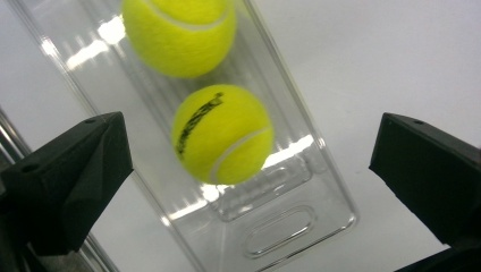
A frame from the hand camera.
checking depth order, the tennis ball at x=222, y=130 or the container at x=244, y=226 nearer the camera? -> the tennis ball
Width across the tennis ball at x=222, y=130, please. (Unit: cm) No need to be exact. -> about 6 cm
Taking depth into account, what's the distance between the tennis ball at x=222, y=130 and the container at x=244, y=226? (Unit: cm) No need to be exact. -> about 12 cm
